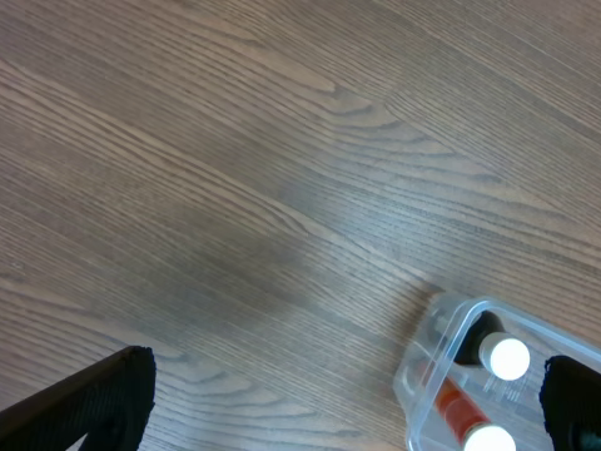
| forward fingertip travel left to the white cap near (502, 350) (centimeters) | 14.8 |
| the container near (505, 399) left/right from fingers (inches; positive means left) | -6.3 |
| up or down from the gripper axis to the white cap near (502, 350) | down |
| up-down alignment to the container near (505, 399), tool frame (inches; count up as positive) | -10.4 |
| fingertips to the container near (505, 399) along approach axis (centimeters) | 22.1 |
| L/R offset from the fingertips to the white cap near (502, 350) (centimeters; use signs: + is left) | -11.0 |
